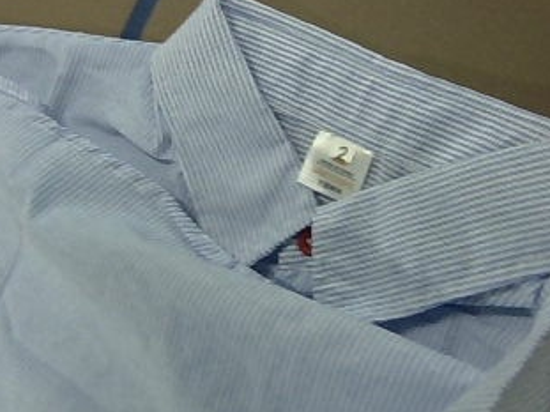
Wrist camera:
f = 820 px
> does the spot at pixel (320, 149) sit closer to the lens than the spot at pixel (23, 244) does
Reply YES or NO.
YES.
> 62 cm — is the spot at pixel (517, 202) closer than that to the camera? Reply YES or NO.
YES.
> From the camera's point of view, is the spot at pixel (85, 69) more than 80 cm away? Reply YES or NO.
NO.
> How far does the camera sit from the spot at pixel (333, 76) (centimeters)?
~34 cm.
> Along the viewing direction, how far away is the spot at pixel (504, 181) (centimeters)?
~31 cm.
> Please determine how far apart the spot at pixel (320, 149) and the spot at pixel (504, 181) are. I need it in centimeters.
~7 cm.
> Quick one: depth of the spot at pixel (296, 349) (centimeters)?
~34 cm.
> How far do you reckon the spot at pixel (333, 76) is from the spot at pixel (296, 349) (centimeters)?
~11 cm.
